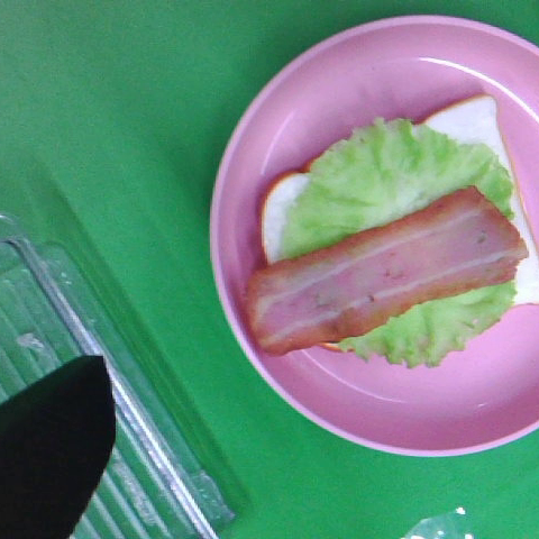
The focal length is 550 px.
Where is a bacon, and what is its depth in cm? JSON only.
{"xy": [329, 294], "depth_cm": 26.1}
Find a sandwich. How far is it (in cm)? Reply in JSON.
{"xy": [429, 188], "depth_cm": 26.8}
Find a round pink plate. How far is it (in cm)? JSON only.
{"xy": [403, 66], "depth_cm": 27.4}
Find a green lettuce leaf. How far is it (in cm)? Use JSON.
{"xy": [396, 165], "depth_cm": 26.5}
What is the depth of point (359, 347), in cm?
27.1
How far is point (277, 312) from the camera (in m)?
0.26
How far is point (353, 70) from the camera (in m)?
0.27
